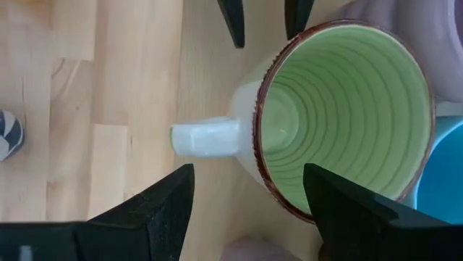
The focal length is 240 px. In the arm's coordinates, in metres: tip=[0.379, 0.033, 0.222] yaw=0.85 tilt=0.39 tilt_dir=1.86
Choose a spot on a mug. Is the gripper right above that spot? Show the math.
Mug: at (340, 115)
Going straight down, the gripper lands at: (202, 140)
Offset right in the image ~ 0.071 m
Offset up in the image ~ 0.028 m
Image right, in the arm's axes = (cos(yaw), sin(yaw)) = (cos(0.85), sin(0.85)) = (0.660, 0.751)
Image up, in the arm's axes = (-sin(yaw), cos(yaw)) = (-0.751, 0.660)
Move = offset right * image right + offset up * image up = 0.071 * (0.660, 0.751) + 0.028 * (-0.751, 0.660) = (0.026, 0.072) m
New position = tip + move = (0.379, 0.033) + (0.026, 0.072) = (0.405, 0.105) m
Length of the move = sqrt(0.026**2 + 0.072**2) = 0.077 m
Lined up (within 0.02 m)? 0.077 >= 0.02, so no
